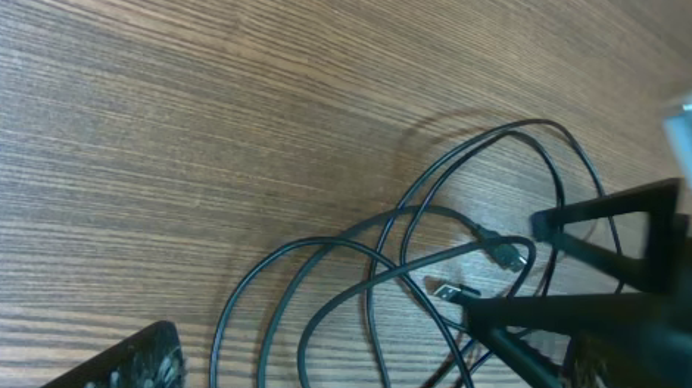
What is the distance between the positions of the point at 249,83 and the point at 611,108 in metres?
0.295

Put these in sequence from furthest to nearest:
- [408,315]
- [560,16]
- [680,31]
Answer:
1. [680,31]
2. [560,16]
3. [408,315]

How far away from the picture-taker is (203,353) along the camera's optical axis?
0.761 ft

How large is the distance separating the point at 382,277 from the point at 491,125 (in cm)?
12.6

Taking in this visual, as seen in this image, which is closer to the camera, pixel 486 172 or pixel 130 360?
pixel 130 360

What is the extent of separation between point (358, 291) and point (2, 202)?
166 millimetres

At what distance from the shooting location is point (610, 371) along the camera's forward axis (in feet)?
0.252

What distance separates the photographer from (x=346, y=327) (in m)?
0.266

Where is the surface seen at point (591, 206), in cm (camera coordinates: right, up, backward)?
(13.2, -0.7, -24.8)

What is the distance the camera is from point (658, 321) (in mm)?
140

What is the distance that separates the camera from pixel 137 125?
0.705 ft

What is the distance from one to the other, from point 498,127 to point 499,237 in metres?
0.074

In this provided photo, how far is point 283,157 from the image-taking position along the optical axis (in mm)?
246

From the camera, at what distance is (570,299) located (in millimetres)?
166

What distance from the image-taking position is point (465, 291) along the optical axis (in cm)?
30.5

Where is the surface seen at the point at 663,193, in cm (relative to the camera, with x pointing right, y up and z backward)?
(15.8, 0.0, -22.5)

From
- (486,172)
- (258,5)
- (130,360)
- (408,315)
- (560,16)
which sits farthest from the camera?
(560,16)

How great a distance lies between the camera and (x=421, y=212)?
285mm

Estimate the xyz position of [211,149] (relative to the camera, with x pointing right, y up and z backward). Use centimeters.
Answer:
(-6.3, 2.1, -23.0)

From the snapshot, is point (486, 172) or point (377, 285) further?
point (486, 172)

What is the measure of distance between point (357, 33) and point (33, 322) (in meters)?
0.203

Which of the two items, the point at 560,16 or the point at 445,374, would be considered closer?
the point at 445,374
